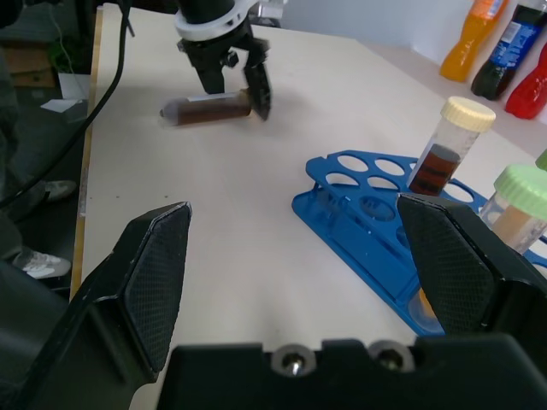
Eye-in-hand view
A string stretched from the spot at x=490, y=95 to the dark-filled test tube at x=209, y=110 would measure 631 mm.
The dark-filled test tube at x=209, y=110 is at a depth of 366 mm.
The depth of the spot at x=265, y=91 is 359 mm.
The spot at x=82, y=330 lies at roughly 54 mm from the camera.
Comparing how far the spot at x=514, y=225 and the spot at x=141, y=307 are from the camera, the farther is the spot at x=514, y=225.
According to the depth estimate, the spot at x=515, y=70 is 666 mm from the camera.
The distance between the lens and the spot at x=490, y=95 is 697 mm.
